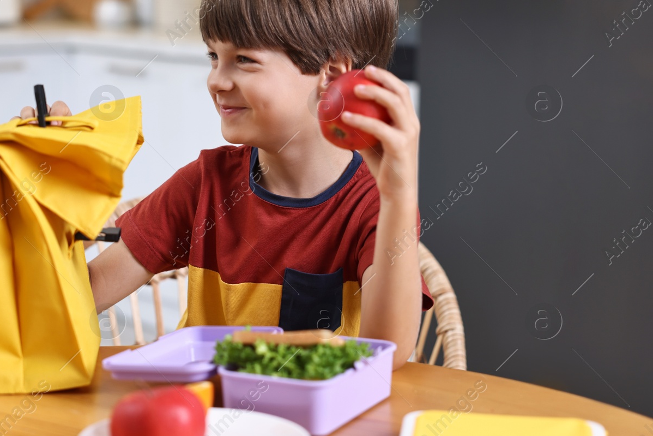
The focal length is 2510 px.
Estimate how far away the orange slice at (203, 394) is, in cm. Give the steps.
Edge pixels: (188, 383), (212, 407)
Real size ≈ 2.7 cm
Size in pixels = √((212 - 188)² + (407 - 383)²) = 34 px
Depth = focal length × real size / size in pixels = 2510 × 2.7 / 34 = 199.3 cm
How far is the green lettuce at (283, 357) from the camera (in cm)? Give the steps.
Edge pixels: (215, 349), (372, 354)
Real size ≈ 13.0 cm
Size in pixels = √((372 - 215)² + (354 - 349)²) = 157 px
Depth = focal length × real size / size in pixels = 2510 × 13.0 / 157 = 207.8 cm
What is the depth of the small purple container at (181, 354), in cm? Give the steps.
Edge pixels: (103, 366), (244, 327)
Real size ≈ 12.6 cm
Size in pixels = √((244 - 103)² + (366 - 327)²) = 146 px
Depth = focal length × real size / size in pixels = 2510 × 12.6 / 146 = 216.6 cm
